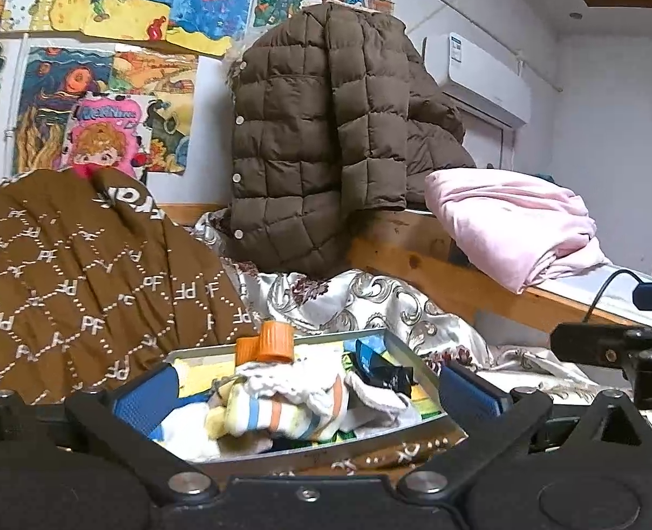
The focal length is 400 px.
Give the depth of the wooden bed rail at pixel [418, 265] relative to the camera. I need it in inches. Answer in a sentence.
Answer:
From the viewpoint of this photo, the wooden bed rail at pixel [418, 265] is 29.3 in away.
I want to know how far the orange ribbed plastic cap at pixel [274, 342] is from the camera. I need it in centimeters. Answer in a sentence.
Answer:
The estimated depth of the orange ribbed plastic cap at pixel [274, 342] from the camera is 45.2 cm.
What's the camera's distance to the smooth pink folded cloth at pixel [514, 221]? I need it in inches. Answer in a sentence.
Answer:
Along the camera's viewing axis, the smooth pink folded cloth at pixel [514, 221] is 24.4 in out.
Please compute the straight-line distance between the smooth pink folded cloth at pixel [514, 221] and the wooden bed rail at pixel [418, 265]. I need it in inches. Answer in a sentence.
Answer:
The real-world distance between the smooth pink folded cloth at pixel [514, 221] and the wooden bed rail at pixel [418, 265] is approximately 8.0 in.
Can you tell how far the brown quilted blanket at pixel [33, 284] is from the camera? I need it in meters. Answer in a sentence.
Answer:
Seen from the camera, the brown quilted blanket at pixel [33, 284] lies at a depth of 0.496 m.
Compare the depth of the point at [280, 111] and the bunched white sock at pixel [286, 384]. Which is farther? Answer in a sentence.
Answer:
Of the two, the point at [280, 111] and the bunched white sock at pixel [286, 384], the farther is the point at [280, 111].
